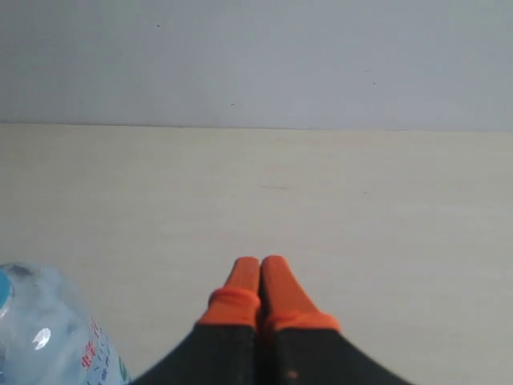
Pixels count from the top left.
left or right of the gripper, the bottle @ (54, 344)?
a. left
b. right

a

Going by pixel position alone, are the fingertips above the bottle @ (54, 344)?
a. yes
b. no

a

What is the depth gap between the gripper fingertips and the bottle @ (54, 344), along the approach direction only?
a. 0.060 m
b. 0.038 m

a

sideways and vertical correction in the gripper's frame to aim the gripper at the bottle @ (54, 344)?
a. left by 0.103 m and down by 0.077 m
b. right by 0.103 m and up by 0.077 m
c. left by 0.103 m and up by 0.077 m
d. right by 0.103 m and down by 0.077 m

a

